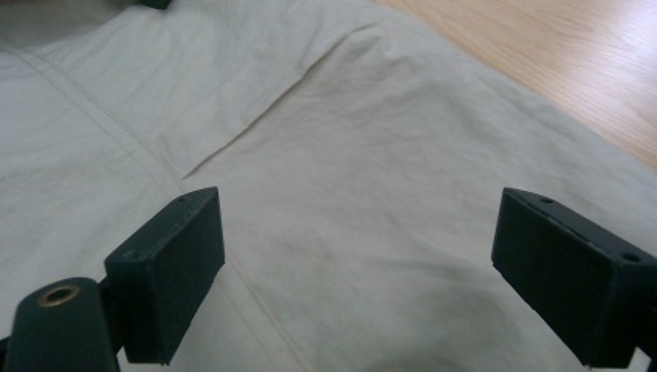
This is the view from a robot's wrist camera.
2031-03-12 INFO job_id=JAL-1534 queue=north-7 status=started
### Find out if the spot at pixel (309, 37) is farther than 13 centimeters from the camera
Yes

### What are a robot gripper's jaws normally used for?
Grasping and holding objects

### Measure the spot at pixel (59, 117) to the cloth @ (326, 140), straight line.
13.8 centimeters

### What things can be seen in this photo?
A pale cloth garment or sheet with seams, a light wooden surface, and dark gripper jaws are in view.

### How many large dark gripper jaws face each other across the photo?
There are two large dark gripper jaws facing each other.

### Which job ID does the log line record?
The log line records the job ID JAL-1534.

